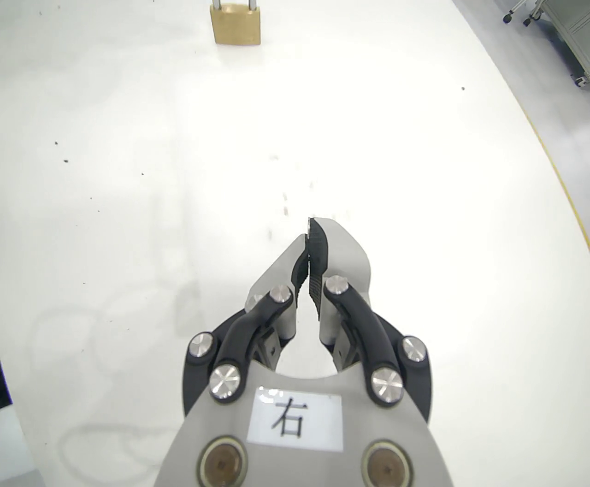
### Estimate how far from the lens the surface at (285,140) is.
About 19.5 centimeters from the camera.

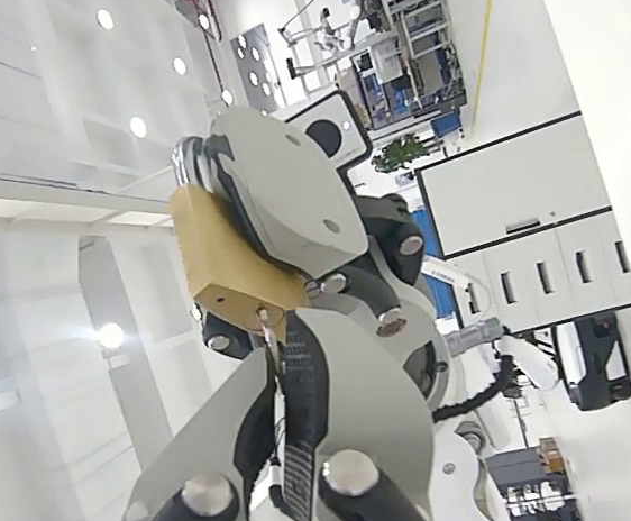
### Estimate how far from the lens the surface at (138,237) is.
About 551.6 centimeters from the camera.

